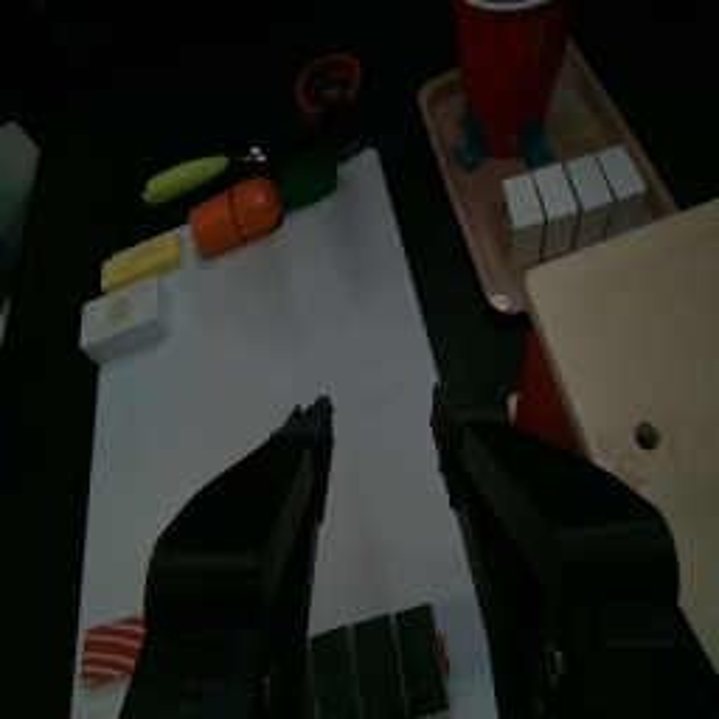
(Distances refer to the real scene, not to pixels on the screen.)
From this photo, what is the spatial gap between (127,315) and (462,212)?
28.5 cm

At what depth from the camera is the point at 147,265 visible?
1.317 feet

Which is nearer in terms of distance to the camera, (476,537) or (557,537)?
(557,537)

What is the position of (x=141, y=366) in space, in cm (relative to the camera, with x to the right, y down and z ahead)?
(-18.2, 0.6, 36.3)

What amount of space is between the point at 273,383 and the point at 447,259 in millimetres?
156

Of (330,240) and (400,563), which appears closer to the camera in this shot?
(400,563)

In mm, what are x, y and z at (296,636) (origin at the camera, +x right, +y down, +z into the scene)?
(-15, 49, 102)

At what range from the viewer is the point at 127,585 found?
289 millimetres

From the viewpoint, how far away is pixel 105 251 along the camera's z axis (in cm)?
43.7

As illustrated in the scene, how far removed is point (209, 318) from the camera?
37.2cm

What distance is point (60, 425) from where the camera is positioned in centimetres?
35.2

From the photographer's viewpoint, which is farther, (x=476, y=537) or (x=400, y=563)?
(x=400, y=563)

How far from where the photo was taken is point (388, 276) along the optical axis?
35.9 centimetres

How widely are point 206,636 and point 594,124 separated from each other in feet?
1.418

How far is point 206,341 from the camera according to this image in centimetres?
36.2

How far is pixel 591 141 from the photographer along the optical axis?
377mm

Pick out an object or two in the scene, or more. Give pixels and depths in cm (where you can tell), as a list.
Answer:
- mat (268, 394): 33.1 cm
- salmon (108, 650)
- red cup (515, 57): 31.8 cm
- tan tray (481, 175): 38.5 cm

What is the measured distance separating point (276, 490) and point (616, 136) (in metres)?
0.396
